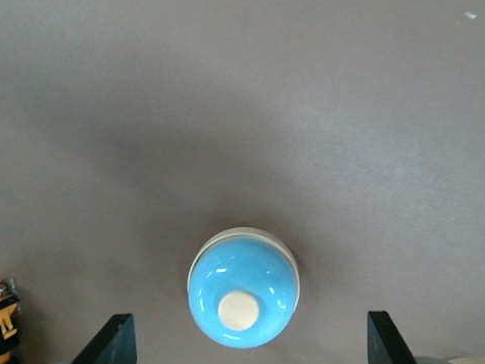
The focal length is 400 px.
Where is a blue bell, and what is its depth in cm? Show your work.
Location: (244, 285)
Edges: (243, 227), (243, 348)
Size in the image = 348 - 227 = 121 px
Actual size: about 6.3 cm
Distance from the camera = focal length * actual size / size in the image = 400 * 6.3 / 121 = 20.8 cm
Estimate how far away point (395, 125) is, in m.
0.224
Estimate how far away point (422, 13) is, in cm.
22.0
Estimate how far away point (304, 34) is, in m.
0.221
